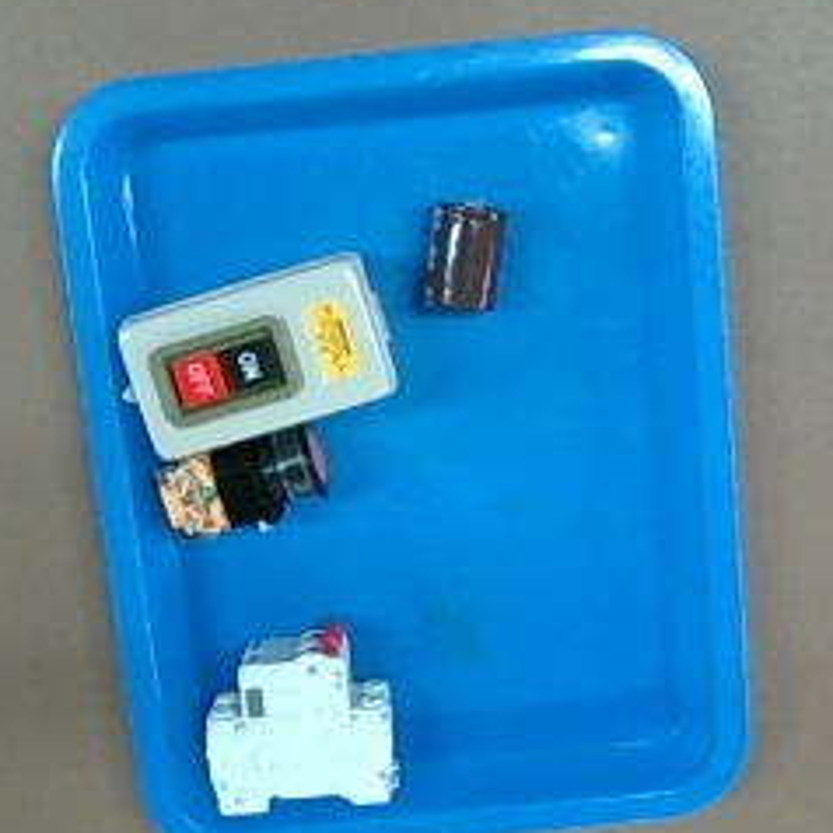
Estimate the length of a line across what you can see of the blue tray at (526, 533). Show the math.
Real size ~ 26.2 cm
Edges: (96, 480), (729, 414)
Size in the image = sqrt((729 - 96)**2 + (480 - 414)**2) = 636 px
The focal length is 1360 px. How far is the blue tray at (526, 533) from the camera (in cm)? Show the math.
Depth = focal length * real size / size in the image = 1360 * 26.2 / 636 = 56.0 cm
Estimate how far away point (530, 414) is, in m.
0.59
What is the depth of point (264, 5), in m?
0.55
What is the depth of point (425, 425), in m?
0.59
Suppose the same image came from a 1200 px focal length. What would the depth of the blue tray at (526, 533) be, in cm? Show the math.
Depth = focal length * real size / size in the image = 1200 * 26.2 / 636 = 49.4 cm
